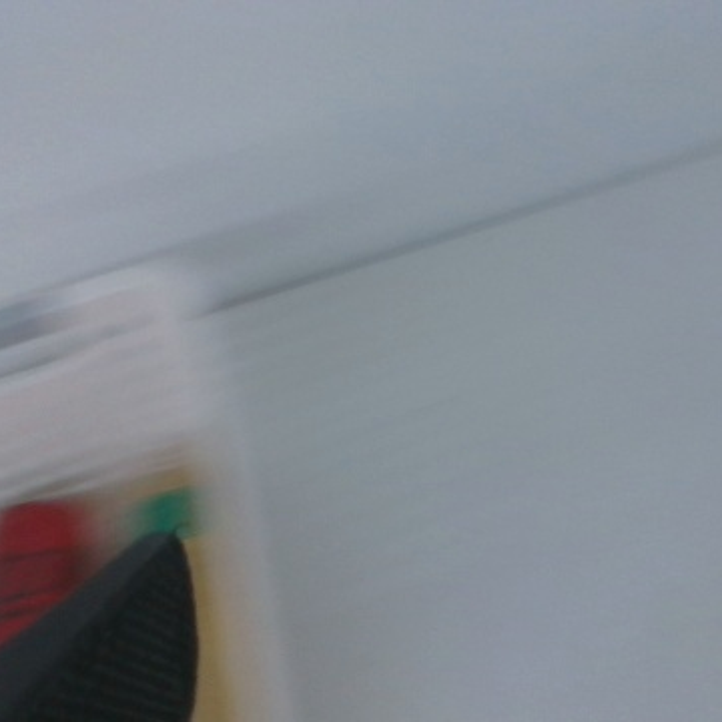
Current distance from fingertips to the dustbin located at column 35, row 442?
approximately 0.366 m

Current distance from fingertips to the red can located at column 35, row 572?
approximately 0.383 m

